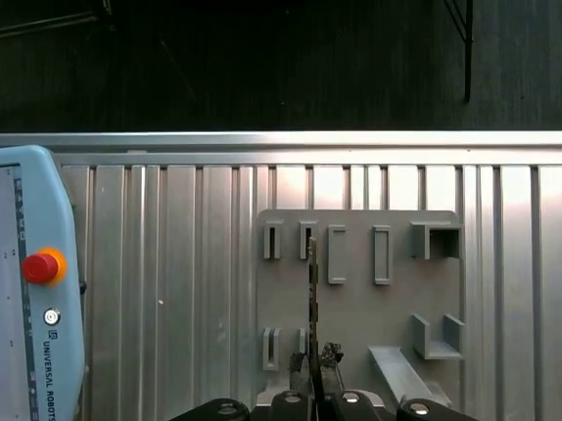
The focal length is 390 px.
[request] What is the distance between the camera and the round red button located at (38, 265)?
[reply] 364 millimetres
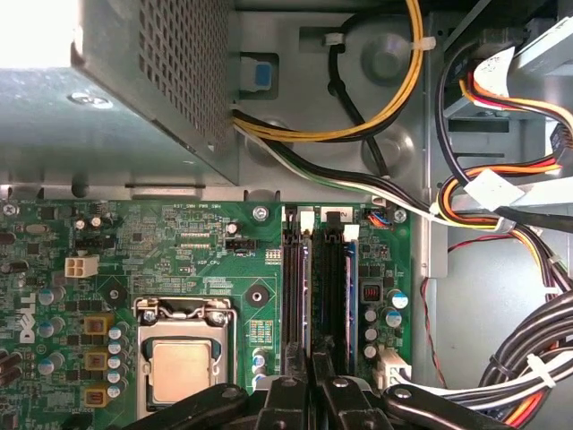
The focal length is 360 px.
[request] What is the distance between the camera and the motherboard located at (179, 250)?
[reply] 186 millimetres
